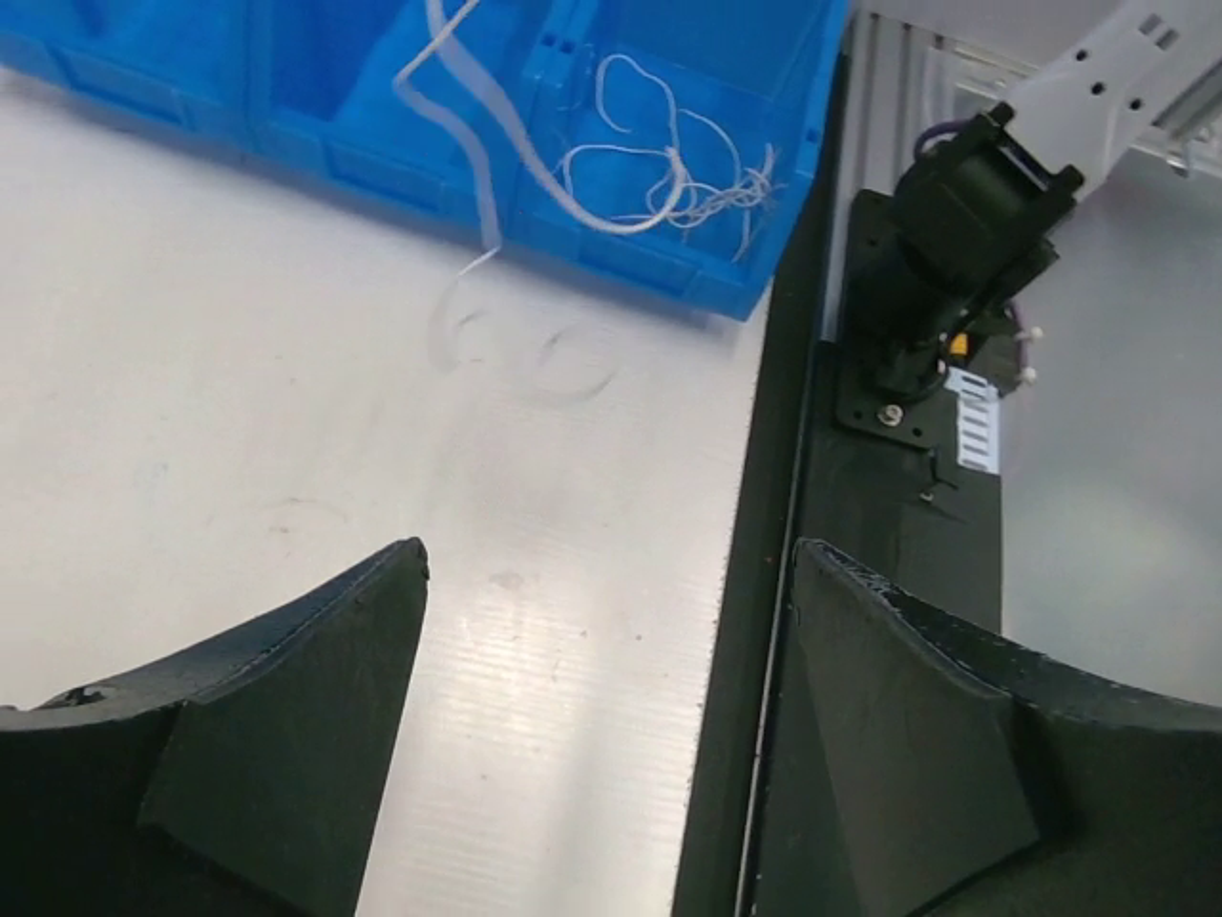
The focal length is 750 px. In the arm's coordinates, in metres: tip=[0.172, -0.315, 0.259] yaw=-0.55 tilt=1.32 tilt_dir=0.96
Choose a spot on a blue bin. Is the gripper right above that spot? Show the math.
Blue bin: at (281, 81)
Going straight down, the gripper lands at: (510, 707)
Gap right in the picture ≈ -0.149 m
Gap up in the picture ≈ 0.317 m
Picture right, in the arm's axes = (cos(yaw), sin(yaw)) = (cos(-0.55), sin(-0.55)) = (0.853, -0.523)
Picture up, in the arm's axes = (-sin(yaw), cos(yaw)) = (0.523, 0.853)
Move = gap right × picture right + gap up × picture up = -0.149 × (0.853, -0.523) + 0.317 × (0.523, 0.853) = (0.039, 0.348) m
Goal = tip + move = (0.172, -0.315) + (0.039, 0.348) = (0.211, 0.033) m
Length of the move = √(0.039² + 0.348²) = 0.350 m
Lined up (within 0.02 m)? 0.350 ≥ 0.02, so no
